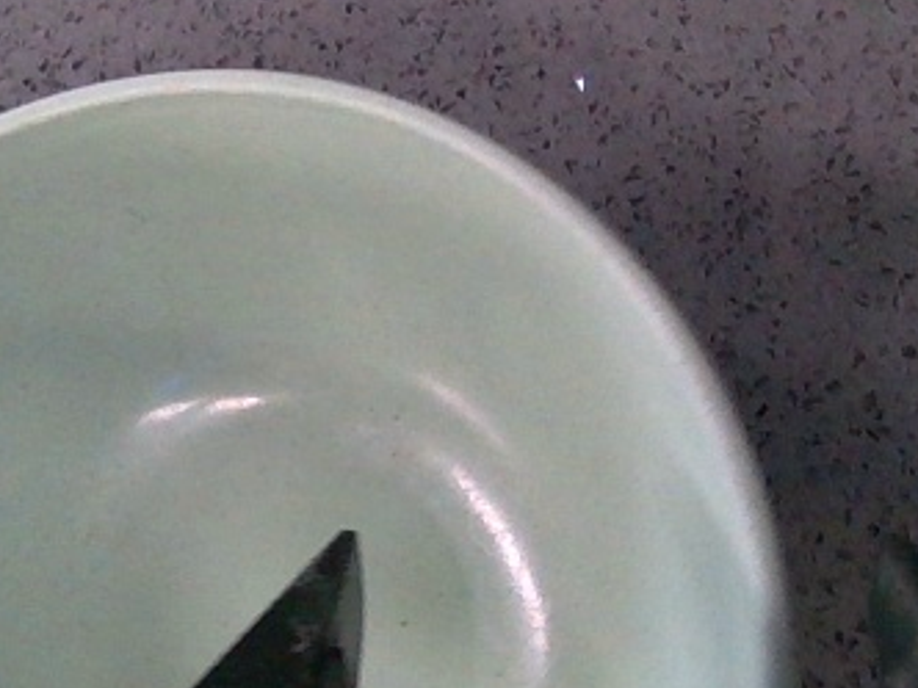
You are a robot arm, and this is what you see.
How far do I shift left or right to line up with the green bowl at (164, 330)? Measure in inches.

2.3 in left.

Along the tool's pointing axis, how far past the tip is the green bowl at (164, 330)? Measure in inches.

Something like 2.4 in.

